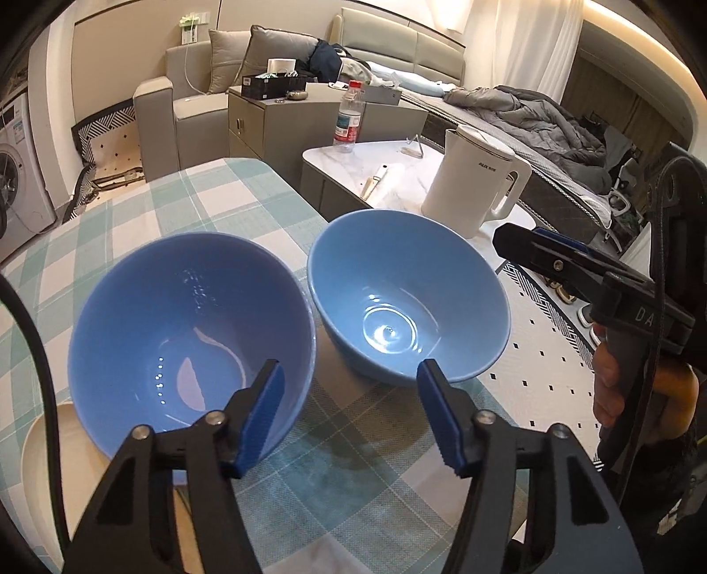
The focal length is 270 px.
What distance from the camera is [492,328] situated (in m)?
0.201

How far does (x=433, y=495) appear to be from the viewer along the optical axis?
172 mm

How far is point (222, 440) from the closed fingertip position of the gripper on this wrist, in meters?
0.076

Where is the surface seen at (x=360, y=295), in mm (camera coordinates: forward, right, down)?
(257, 8, 2)

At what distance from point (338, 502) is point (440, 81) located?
128.80 inches

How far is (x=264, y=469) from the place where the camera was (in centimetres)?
16.6

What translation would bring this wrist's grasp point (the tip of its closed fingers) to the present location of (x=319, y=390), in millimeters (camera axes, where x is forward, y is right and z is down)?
(87, -27, 47)

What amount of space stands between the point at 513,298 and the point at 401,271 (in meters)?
0.984

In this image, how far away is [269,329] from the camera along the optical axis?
185 mm

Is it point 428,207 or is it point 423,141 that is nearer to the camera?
point 428,207

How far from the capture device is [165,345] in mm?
181

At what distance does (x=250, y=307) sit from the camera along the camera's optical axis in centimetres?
19.4

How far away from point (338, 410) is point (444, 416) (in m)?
0.147

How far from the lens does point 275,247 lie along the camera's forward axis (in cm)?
31.0

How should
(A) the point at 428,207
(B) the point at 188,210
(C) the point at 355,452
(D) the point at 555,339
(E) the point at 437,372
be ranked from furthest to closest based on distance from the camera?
(D) the point at 555,339 > (A) the point at 428,207 > (B) the point at 188,210 > (C) the point at 355,452 > (E) the point at 437,372

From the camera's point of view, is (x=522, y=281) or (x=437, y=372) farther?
(x=522, y=281)

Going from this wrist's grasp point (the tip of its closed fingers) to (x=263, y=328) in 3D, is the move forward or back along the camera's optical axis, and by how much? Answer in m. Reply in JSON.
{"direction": "forward", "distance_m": 0.059}

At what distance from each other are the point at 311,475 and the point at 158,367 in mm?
146

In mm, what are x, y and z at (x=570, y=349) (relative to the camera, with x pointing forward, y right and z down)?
(905, 979, 249)

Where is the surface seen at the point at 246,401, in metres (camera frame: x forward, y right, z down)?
(0.083, -0.036, 0.037)

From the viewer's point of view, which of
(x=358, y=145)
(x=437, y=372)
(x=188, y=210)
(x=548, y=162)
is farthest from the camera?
(x=548, y=162)

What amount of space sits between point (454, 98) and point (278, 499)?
236.6cm

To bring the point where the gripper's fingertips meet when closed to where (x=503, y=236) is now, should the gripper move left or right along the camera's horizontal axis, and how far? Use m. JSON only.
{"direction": "right", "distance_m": 0.077}

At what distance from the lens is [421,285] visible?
0.272m

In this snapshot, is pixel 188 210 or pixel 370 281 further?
pixel 188 210

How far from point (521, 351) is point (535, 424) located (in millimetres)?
286

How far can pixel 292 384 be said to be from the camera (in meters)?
0.140
